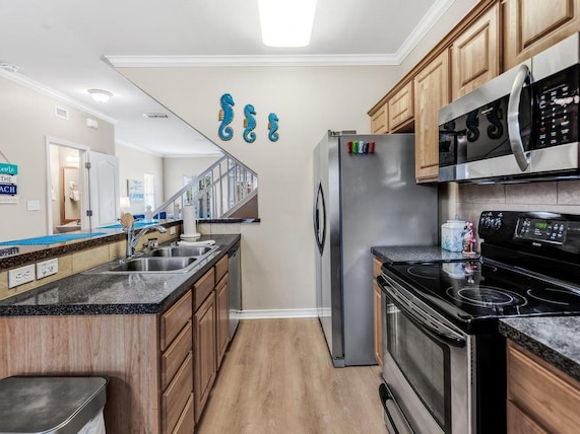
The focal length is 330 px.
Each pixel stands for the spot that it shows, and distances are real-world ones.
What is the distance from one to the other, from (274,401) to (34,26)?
137 inches

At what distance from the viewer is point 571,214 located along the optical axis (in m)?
1.36

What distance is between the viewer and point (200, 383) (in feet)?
5.88

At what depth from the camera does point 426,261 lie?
5.98 ft

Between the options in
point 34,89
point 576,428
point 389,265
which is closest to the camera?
point 576,428

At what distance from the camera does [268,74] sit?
3.35 m

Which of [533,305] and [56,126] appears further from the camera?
[56,126]

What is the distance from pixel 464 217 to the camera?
2171 mm

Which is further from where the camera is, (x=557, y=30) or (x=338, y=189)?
(x=338, y=189)

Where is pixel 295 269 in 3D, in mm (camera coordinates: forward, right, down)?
(3456, 54, 550)

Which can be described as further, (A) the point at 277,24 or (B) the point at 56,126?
(B) the point at 56,126

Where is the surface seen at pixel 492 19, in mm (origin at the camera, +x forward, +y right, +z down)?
(1425, 872, -853)

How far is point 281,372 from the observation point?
238 centimetres

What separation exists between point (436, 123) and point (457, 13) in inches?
38.9

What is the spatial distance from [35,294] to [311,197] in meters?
2.50

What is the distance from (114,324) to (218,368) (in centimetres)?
134

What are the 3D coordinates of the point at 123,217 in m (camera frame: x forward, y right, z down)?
(2.11, -1.07, 0.00)

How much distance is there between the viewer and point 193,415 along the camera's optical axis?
1.67 m

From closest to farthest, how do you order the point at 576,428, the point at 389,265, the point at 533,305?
the point at 576,428 < the point at 533,305 < the point at 389,265

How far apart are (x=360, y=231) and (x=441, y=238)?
0.58 metres

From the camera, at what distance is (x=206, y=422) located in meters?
1.87

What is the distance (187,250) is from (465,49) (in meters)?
2.25

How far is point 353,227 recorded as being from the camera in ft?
7.79
